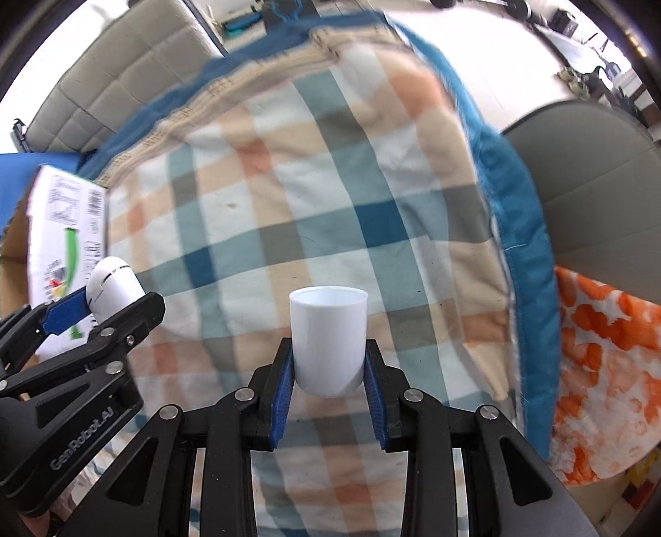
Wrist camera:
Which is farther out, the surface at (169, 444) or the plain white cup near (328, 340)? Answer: the plain white cup near (328, 340)
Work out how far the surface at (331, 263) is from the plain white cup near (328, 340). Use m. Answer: 0.087 m
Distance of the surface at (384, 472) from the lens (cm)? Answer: 15.8 cm
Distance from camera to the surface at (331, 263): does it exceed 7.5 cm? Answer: yes
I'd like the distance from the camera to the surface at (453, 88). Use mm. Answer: 113 mm
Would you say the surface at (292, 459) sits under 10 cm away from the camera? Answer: no
